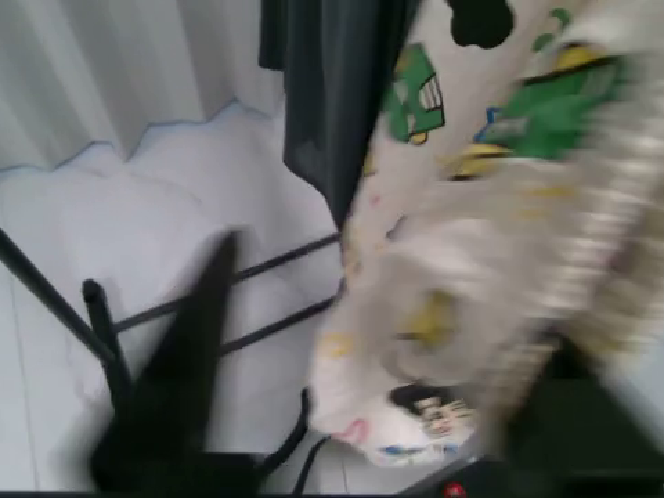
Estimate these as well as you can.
Camera distance of the spot at (109, 234) in centimetres?
about 100.6 centimetres
The spot at (71, 83) — depth in centimetres?
about 100.1 centimetres
Range to the spot at (158, 179) in centimetres?
about 111.6 centimetres
How far does the camera sit from the spot at (3, 158) in centimetres?
about 105.7 centimetres
What is the depth value of the spot at (36, 161) in centimetres?
about 107.7 centimetres
How far into the scene is the spot at (130, 90), counting from the camera in centimetres?
about 108.7 centimetres
What's the as-the-crow-flies distance from the spot at (36, 161) to the spot at (61, 166) in centimetres?
about 5.6 centimetres
What's the distance from my viewpoint to the spot at (61, 166) in centimetres?
about 111.0 centimetres
